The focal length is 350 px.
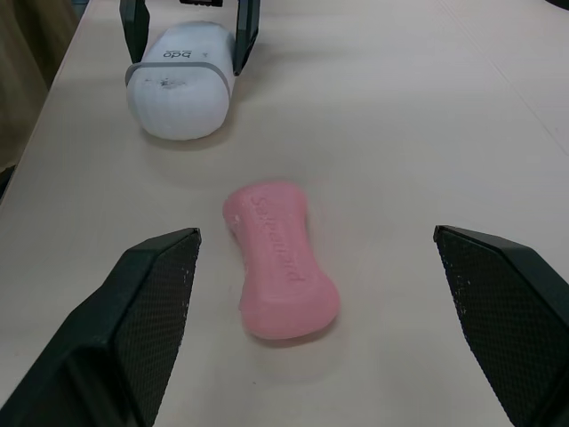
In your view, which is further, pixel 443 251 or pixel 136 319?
pixel 443 251

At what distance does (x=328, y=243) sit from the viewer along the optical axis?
0.197 metres

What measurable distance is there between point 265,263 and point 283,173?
83mm

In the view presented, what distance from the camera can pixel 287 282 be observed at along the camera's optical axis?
0.158 metres

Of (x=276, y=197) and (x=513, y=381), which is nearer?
(x=513, y=381)

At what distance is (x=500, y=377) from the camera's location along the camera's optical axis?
73 mm

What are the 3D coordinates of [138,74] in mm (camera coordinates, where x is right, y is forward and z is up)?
(-95, 221, 89)

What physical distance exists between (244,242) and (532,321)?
132mm

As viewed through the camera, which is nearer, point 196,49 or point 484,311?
point 484,311

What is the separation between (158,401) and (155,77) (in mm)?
201

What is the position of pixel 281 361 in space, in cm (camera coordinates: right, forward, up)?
(-0.3, 15.9, -6.7)

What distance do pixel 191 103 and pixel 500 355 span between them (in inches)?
8.08

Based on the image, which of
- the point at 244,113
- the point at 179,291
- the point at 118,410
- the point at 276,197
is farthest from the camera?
the point at 244,113

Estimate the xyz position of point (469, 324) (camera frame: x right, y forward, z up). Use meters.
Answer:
(0.044, 0.084, -0.027)

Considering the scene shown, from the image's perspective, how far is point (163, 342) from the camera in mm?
74

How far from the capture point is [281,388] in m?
0.152

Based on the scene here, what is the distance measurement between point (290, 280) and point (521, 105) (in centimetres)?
25.4

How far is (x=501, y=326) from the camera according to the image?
2.84 inches

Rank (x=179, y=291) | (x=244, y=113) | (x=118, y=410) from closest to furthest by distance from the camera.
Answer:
(x=118, y=410) < (x=179, y=291) < (x=244, y=113)

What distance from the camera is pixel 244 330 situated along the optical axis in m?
0.168

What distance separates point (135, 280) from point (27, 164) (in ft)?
0.737

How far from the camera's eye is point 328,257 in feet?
0.630

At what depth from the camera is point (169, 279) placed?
77 mm
